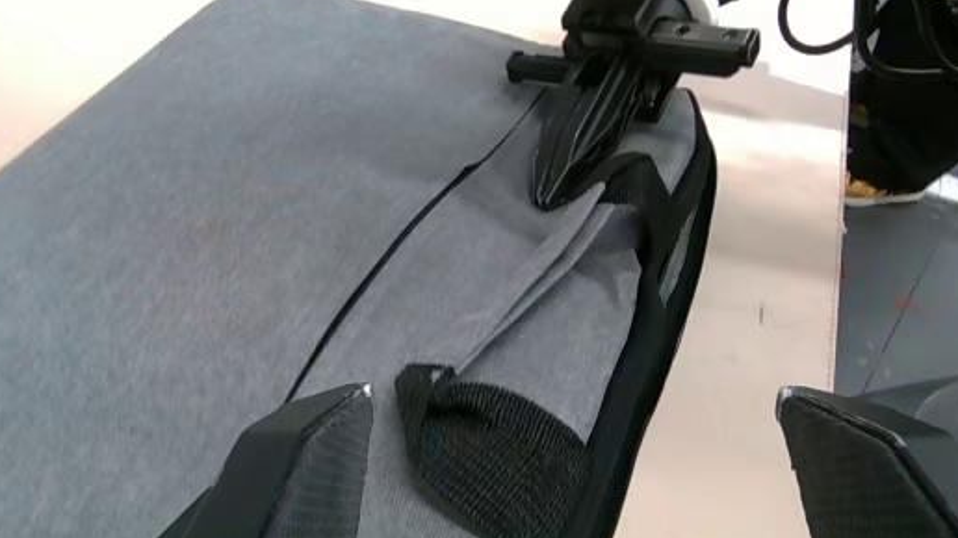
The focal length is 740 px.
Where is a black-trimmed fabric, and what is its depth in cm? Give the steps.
Pixel: (505, 466)
Edges: (396, 385), (568, 514)
Size in pixels = √((568 - 396)² + (514 - 385)²) = 215 px
Real size ≈ 6.3 cm
Depth = focal length · real size / size in pixels = 740 · 6.3 / 215 = 21.7 cm
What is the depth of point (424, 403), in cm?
21.5
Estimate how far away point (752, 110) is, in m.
0.385
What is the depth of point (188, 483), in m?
0.200
